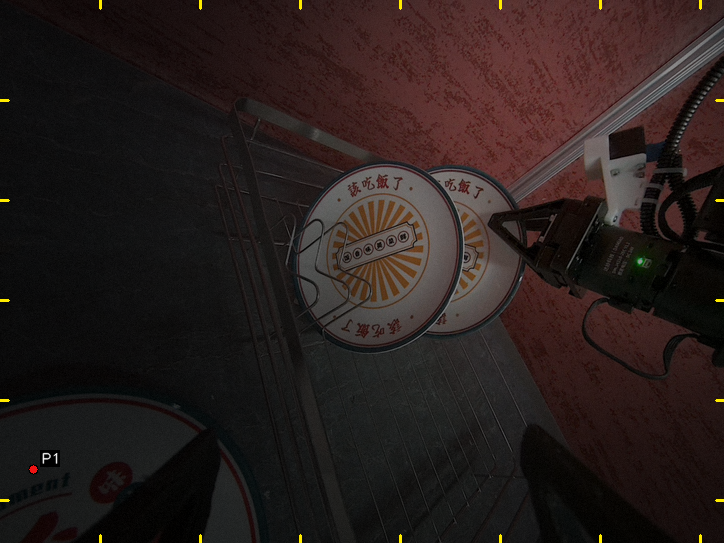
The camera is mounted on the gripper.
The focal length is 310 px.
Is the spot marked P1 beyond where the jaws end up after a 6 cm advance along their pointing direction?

No

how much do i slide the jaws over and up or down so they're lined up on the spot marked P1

Translate 17.0 cm to the left and 6.6 cm down.

